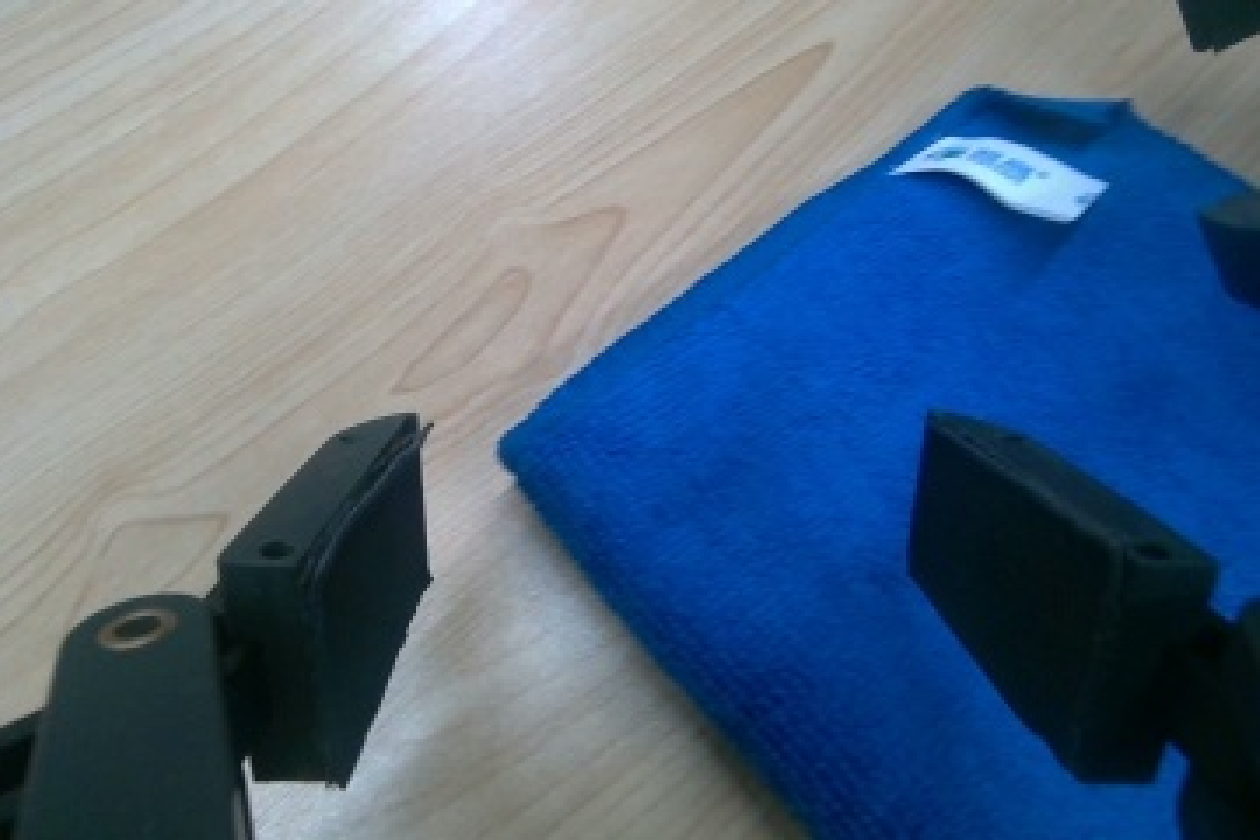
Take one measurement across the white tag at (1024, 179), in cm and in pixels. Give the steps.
Real size ≈ 3.2 cm
Edge pixels: (926, 149), (1093, 200)
Size in pixels = sqrt((1093 - 926)^2 + (200 - 149)^2) = 175 px
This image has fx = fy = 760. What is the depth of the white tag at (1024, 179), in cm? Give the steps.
Depth = focal length * real size / size in pixels = 760 * 3.2 / 175 = 13.9 cm
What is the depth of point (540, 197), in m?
0.164
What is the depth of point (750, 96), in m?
0.177
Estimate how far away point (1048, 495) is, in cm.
7.4
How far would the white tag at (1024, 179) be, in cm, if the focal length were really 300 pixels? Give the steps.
Depth = focal length * real size / size in pixels = 300 * 3.2 / 175 = 5.5 cm
